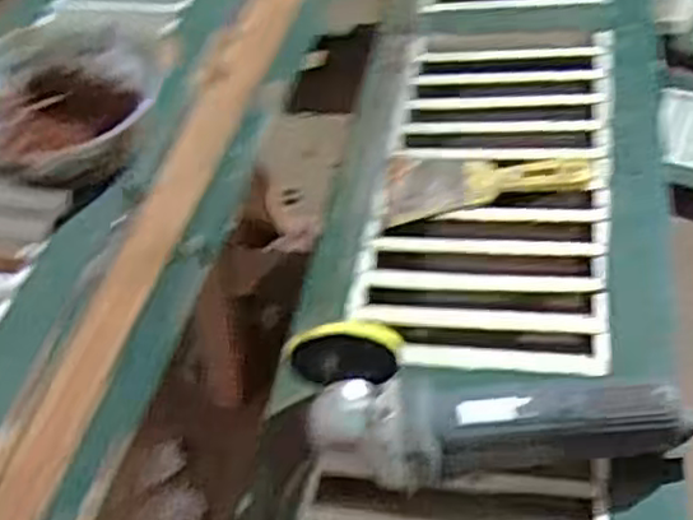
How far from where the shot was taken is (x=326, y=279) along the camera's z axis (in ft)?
2.62

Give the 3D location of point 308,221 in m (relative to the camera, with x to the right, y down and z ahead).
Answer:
(-0.082, -0.085, 1.869)

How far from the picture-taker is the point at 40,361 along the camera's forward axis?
719 mm

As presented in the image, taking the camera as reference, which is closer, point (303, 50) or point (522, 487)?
point (522, 487)

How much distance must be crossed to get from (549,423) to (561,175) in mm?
310

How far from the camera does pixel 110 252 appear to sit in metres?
0.80

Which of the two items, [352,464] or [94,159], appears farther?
[94,159]

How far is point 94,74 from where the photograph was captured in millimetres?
885

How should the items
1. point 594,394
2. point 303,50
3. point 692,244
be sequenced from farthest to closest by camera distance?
point 692,244 → point 303,50 → point 594,394

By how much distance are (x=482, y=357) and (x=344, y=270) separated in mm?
163

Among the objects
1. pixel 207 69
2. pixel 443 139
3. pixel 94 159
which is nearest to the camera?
pixel 94 159

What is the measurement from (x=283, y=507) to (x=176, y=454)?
920 mm

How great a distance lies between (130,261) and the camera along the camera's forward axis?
2.642 feet

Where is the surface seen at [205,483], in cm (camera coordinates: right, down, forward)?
(-25.2, 40.1, 153.3)

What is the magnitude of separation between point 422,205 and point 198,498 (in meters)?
0.91

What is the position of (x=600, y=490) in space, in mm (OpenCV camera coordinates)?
(182, 165, 603)

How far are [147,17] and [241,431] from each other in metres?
0.83

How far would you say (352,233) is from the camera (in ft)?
2.67

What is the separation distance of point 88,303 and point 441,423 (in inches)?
13.92

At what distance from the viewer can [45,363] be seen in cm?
72.1

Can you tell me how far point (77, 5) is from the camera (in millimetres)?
1064

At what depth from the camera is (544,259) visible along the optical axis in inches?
30.61

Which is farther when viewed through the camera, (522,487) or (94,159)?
(94,159)
